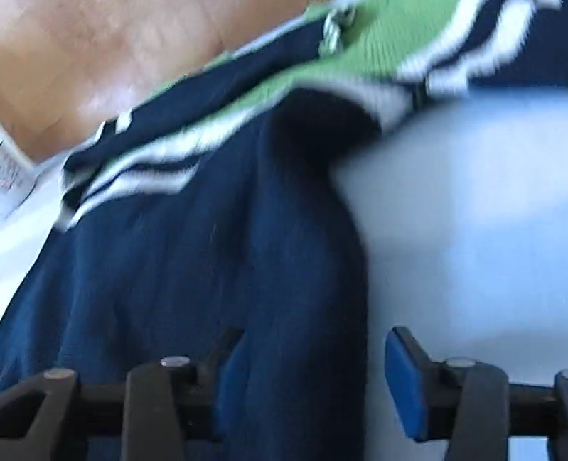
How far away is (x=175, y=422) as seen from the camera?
76 millimetres

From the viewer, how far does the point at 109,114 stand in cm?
69.2

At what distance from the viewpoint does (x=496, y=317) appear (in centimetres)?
22.8

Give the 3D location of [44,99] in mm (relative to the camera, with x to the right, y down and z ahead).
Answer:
(-349, -187, 696)

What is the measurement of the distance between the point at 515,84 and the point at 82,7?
0.516 m

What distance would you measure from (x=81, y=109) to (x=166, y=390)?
2.278 ft

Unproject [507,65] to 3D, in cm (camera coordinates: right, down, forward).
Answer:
(13.1, -9.8, 28.4)

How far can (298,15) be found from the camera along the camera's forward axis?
533mm

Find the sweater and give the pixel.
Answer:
[197, 241]

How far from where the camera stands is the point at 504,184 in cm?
26.7

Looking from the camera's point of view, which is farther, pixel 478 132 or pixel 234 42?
pixel 234 42

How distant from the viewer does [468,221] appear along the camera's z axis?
26.9 cm

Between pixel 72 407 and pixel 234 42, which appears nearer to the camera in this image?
pixel 72 407

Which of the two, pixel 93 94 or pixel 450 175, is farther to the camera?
pixel 93 94

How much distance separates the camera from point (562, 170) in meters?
0.247

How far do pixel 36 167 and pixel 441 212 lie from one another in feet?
2.313

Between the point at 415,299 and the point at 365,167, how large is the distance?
11.4 cm

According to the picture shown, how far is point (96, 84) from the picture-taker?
659mm
